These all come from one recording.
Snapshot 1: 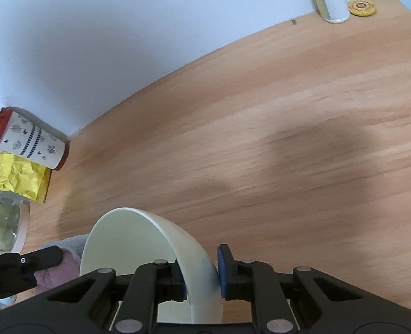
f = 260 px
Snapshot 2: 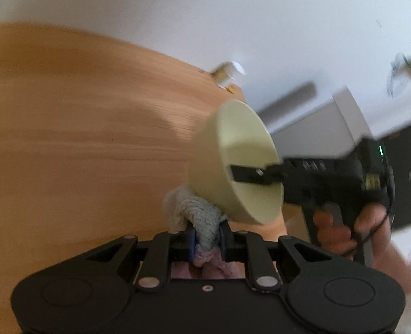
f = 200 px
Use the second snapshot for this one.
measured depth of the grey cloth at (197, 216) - 132 mm.
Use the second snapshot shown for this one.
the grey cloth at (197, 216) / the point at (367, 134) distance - 551 mm.
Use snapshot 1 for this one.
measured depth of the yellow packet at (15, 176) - 457 mm.
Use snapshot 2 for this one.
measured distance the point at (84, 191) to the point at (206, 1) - 344 mm.
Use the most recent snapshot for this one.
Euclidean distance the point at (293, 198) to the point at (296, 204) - 12 mm.
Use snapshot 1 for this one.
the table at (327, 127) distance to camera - 217 mm.
